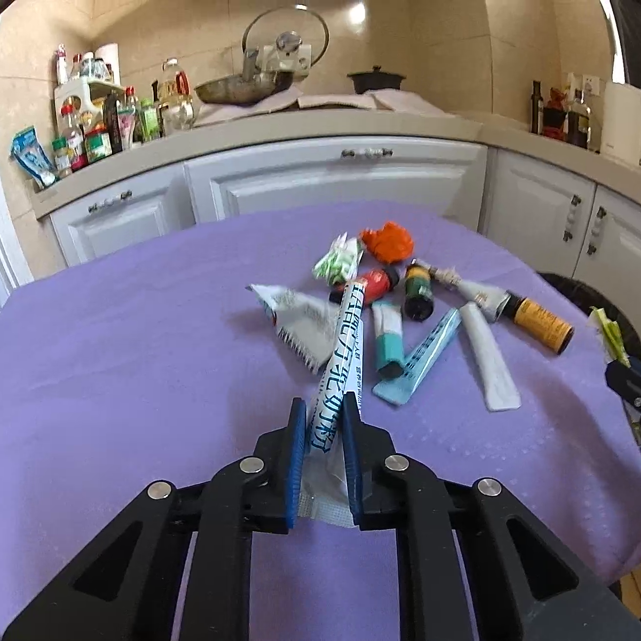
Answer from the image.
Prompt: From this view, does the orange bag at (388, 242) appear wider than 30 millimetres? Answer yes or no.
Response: Yes.

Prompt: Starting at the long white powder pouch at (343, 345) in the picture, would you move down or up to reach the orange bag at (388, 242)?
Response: Up.

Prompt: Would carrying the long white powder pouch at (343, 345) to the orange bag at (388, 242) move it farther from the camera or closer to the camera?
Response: Farther.

